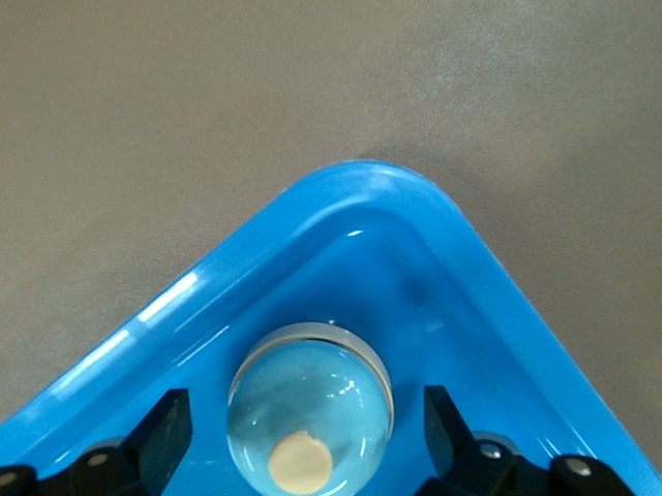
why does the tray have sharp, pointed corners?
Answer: it doesn't, the corner in view is rounded
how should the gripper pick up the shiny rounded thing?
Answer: close the fingers gently on opposite sides of it, since the smooth curved surface could slip.
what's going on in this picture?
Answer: a gripper's two black fingers are over a glossy blue tray holding a pale blue dome with a cream rim and a cream round spot, all on a plain beige-grey surface.
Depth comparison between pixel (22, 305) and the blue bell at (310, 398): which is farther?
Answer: pixel (22, 305)
